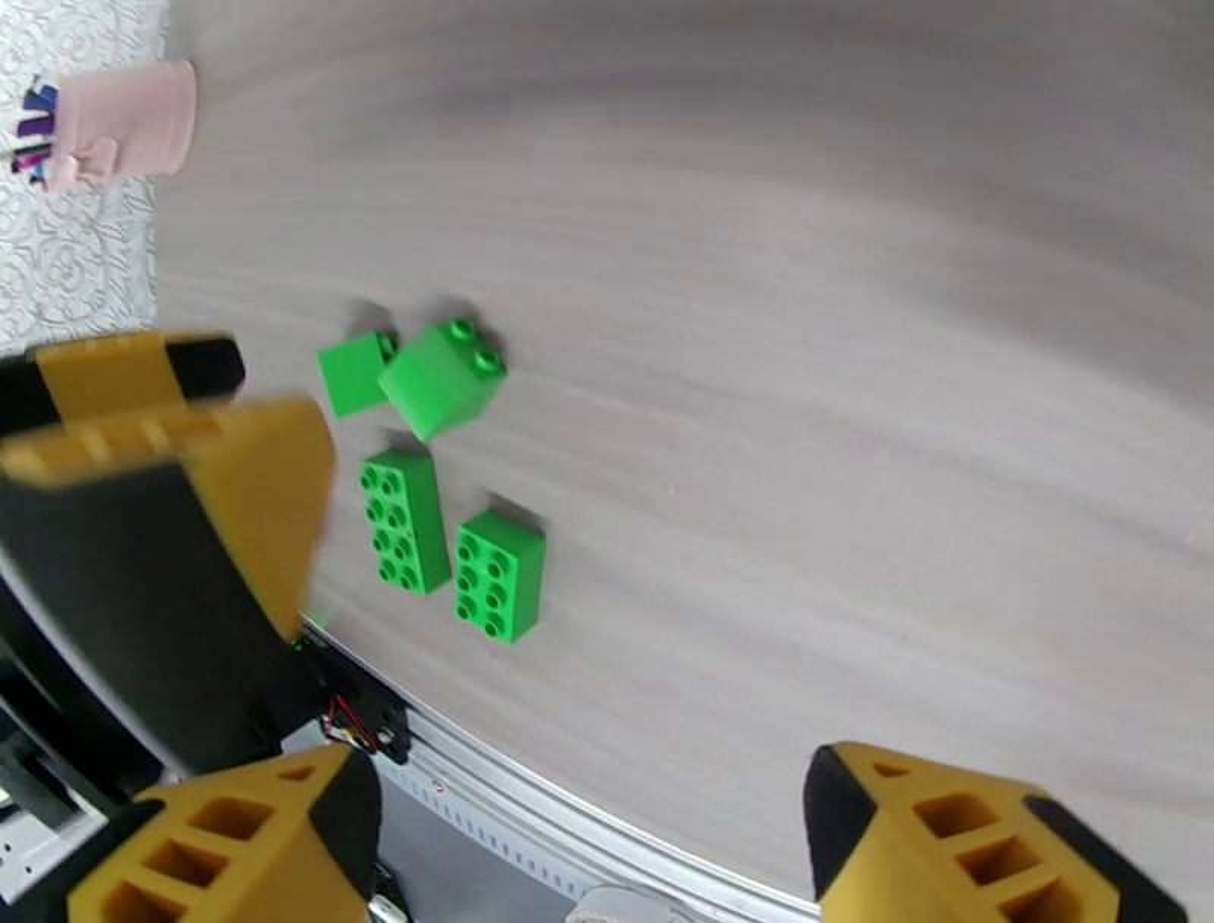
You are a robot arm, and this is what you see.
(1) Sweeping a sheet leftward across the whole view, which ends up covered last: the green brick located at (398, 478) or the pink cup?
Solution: The pink cup.
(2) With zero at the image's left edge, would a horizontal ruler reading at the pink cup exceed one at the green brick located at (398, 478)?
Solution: No.
